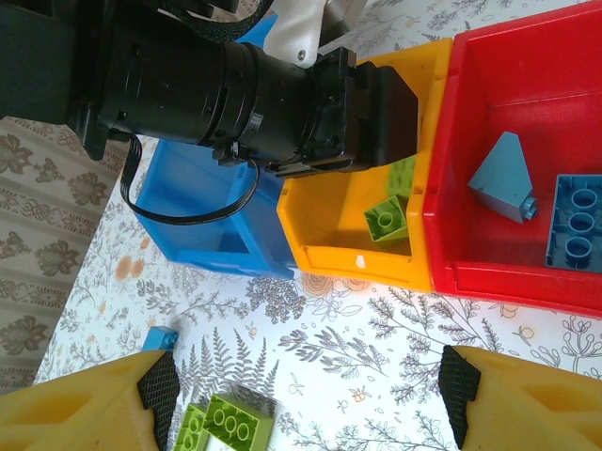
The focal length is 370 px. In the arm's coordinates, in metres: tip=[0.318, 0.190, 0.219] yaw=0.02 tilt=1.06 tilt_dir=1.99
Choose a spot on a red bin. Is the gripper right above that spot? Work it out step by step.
Red bin: pixel (528, 85)
Where the gripper would land: (481, 396)
Offset right in the picture ≈ 0.088 m
Offset up in the picture ≈ 0.207 m
Picture right, in the arm's axes = (cos(yaw), sin(yaw)) = (cos(0.02), sin(0.02)) = (1.000, 0.020)
Picture up, in the arm's axes = (-sin(yaw), cos(yaw)) = (-0.020, 1.000)
Move = offset right × picture right + offset up × picture up = 0.088 × (1.000, 0.020) + 0.207 × (-0.020, 1.000) = (0.084, 0.209) m
Target = tip + move = (0.318, 0.190) + (0.084, 0.209) = (0.402, 0.399) m
Length of the move = √(0.084² + 0.209²) = 0.225 m
Lined up (within 0.02 m)? 0.225 ≥ 0.02, so no
